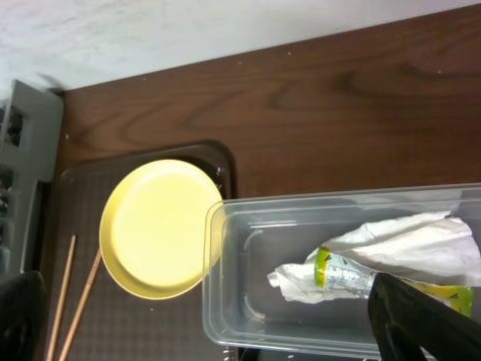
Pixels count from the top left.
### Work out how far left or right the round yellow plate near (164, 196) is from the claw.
left 5.8 cm

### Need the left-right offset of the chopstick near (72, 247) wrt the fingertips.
left 20.0 cm

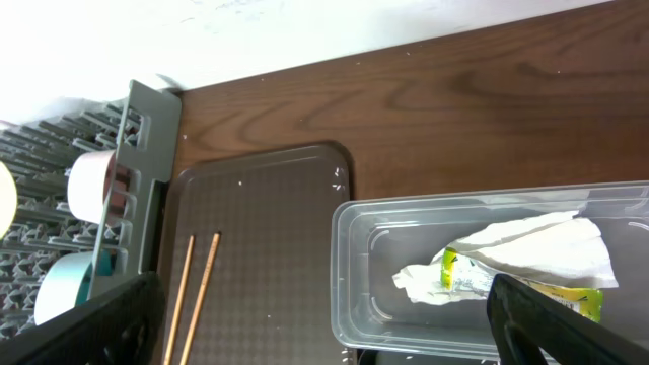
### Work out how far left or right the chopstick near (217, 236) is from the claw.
left 15.5 cm

